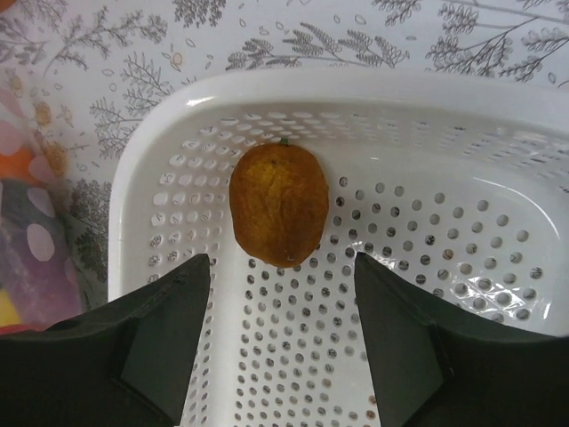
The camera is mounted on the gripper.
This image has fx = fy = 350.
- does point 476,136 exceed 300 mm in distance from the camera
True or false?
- False
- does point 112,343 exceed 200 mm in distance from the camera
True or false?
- False
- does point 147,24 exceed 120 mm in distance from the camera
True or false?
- True
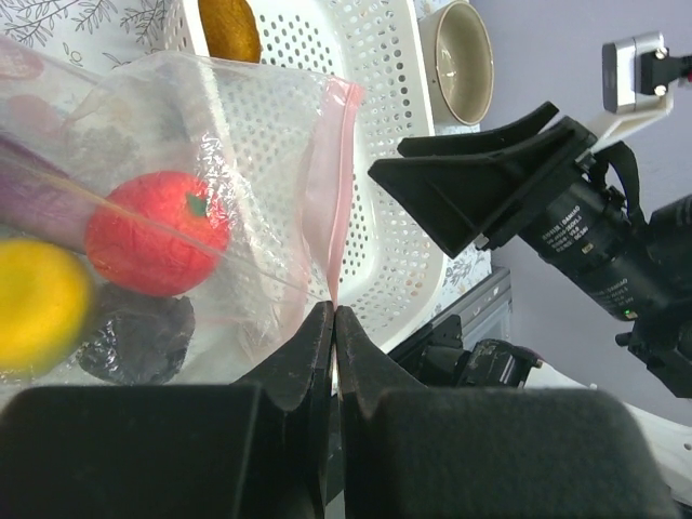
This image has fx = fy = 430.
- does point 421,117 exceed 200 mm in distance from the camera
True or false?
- True
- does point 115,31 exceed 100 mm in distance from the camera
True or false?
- True
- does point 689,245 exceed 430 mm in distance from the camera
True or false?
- False
